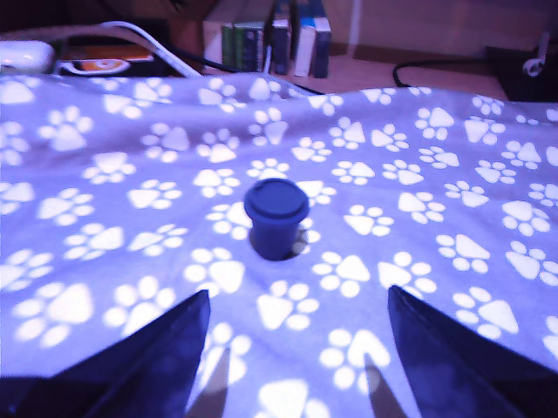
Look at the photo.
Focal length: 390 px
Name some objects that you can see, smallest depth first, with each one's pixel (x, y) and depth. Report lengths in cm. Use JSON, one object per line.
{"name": "dark blue cup", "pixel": [275, 207], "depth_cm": 20.6}
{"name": "paw print blanket", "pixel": [120, 198], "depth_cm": 26.3}
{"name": "white plastic device", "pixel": [16, 57], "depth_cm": 32.8}
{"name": "white cable", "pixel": [163, 52], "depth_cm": 36.7}
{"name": "book", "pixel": [81, 56], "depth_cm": 38.8}
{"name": "book", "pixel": [252, 27], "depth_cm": 40.1}
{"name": "book", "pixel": [217, 26], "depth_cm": 40.2}
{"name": "black cable", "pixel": [180, 53], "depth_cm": 40.5}
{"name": "book", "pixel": [282, 27], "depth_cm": 41.4}
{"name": "book", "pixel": [303, 19], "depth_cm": 43.4}
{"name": "book", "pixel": [320, 64], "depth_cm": 43.5}
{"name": "white plastic device", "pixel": [534, 67], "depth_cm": 45.0}
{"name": "white cable", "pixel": [352, 41], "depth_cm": 54.0}

